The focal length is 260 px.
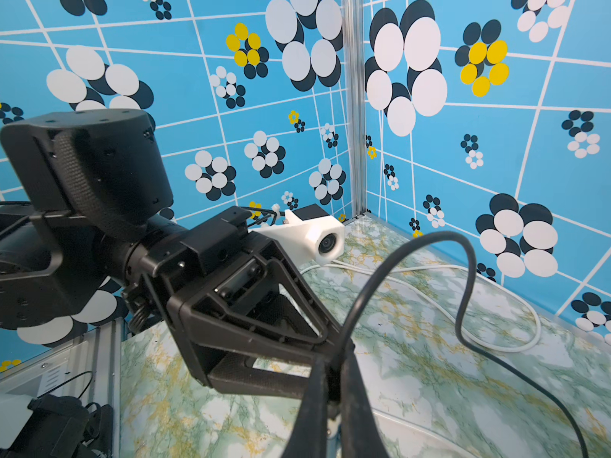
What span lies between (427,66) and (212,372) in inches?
24.94

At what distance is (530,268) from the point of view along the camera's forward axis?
0.487 metres

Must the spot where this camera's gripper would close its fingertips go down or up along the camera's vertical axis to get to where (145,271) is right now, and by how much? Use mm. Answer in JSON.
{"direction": "up", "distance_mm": 30}

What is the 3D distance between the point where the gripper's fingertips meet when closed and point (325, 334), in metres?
0.035

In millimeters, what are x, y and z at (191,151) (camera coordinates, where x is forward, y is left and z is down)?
(585, 251, -162)

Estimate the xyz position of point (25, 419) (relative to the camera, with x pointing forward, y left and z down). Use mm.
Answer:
(326, 324, 205)

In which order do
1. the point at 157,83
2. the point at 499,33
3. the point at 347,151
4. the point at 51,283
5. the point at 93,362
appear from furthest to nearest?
the point at 347,151 → the point at 93,362 → the point at 157,83 → the point at 499,33 → the point at 51,283

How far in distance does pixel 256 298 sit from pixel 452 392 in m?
0.411

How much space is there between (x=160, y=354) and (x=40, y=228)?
45.6cm

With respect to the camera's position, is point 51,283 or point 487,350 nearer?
point 51,283

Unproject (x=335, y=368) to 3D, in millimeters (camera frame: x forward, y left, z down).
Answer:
(89, -11, 45)

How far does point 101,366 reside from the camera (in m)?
0.539

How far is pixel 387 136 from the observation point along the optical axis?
67.9cm

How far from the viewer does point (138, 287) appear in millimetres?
158

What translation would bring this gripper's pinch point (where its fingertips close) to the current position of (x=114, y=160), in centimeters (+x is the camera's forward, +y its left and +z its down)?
(5.5, 11.4, -8.5)

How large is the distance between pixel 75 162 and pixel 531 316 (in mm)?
670

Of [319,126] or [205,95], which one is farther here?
[319,126]

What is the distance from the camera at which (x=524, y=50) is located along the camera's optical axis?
0.383m

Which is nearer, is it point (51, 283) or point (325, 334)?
point (325, 334)

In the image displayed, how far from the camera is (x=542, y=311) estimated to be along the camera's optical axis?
47.3 cm

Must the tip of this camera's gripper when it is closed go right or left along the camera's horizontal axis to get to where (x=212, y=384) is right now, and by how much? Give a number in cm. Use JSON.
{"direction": "left", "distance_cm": 6.1}

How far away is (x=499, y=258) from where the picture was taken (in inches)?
20.98

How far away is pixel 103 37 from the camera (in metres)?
0.457

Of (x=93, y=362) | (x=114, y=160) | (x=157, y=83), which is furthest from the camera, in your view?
(x=93, y=362)

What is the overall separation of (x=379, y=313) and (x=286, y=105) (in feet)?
1.698

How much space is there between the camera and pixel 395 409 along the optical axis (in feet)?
1.276

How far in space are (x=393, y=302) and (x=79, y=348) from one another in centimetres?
67.9
